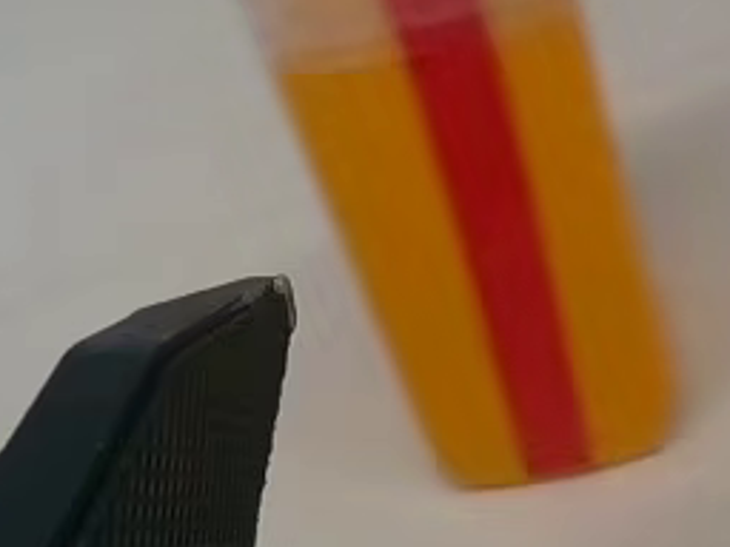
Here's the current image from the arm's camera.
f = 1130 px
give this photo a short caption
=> gripper finger beside an orange and red container
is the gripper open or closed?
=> can't tell, only one finger shows
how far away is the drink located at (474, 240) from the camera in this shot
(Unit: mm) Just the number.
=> 157
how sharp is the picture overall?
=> pretty soft and blurry
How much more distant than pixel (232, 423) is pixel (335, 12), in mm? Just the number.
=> 51
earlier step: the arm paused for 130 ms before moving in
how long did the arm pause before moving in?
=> it paused for 130 ms.
